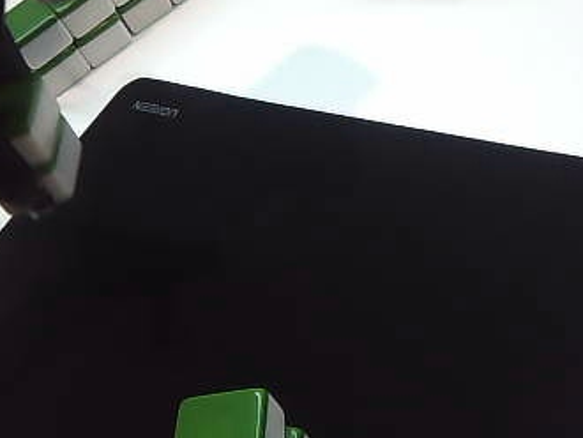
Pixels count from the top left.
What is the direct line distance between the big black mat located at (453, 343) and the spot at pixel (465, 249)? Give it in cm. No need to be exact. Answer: The vector from the big black mat located at (453, 343) to the spot at pixel (465, 249) has a length of 4 cm.
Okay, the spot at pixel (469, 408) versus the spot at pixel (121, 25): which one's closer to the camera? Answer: Between the spot at pixel (469, 408) and the spot at pixel (121, 25), the one closer to the camera is the spot at pixel (469, 408).
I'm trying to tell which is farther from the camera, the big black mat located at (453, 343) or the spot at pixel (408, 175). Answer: Of the big black mat located at (453, 343) and the spot at pixel (408, 175), the one farther from the camera is the spot at pixel (408, 175).
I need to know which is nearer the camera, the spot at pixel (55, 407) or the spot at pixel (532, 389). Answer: Between the spot at pixel (55, 407) and the spot at pixel (532, 389), the one more in the foreground is the spot at pixel (532, 389).
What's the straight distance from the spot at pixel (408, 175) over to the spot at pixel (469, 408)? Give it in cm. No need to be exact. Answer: The spot at pixel (469, 408) lies at a distance from the spot at pixel (408, 175) of about 12 cm.
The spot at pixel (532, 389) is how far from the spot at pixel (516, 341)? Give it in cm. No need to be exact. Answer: The 3D distance between the spot at pixel (516, 341) and the spot at pixel (532, 389) comes to 2 cm.
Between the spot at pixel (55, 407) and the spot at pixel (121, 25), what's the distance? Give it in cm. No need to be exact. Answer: The spot at pixel (55, 407) and the spot at pixel (121, 25) sit about 27 cm from each other.
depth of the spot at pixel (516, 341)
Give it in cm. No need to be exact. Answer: Looking through the camera, the spot at pixel (516, 341) is about 30 cm away.
